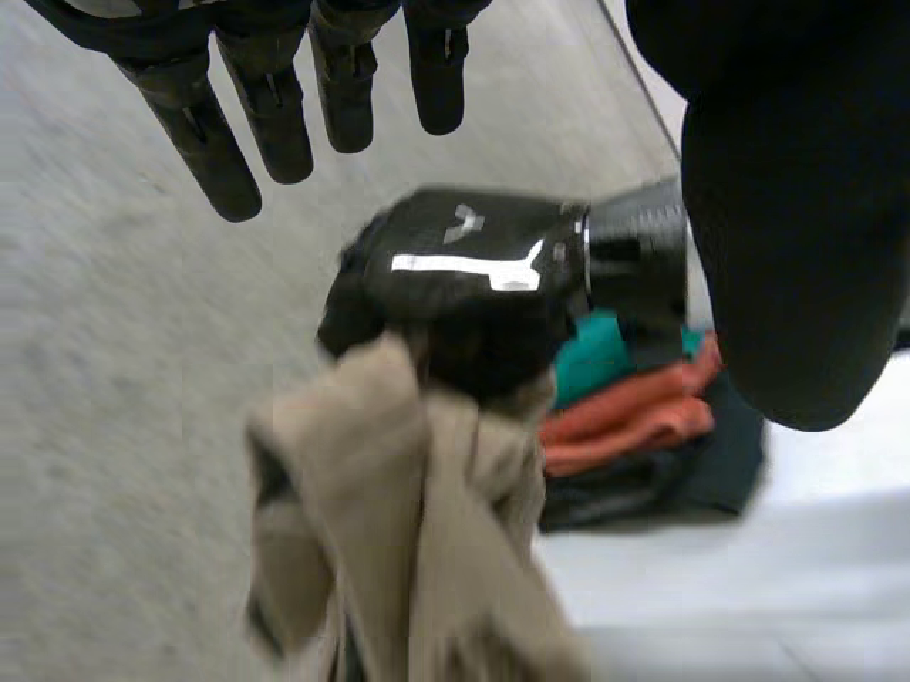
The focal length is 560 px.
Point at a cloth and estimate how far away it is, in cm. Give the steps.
Location: (651, 411)
Endpoints: (619, 382), (653, 448)
Span in the image = √((653 - 619)² + (448 - 382)²) = 74 px
True span ≈ 6.9 cm
Distance = focal length × true span / span in the image = 560 × 6.9 / 74 = 52.2 cm
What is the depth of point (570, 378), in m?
0.584
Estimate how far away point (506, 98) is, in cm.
144.8
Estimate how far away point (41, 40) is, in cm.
63.7
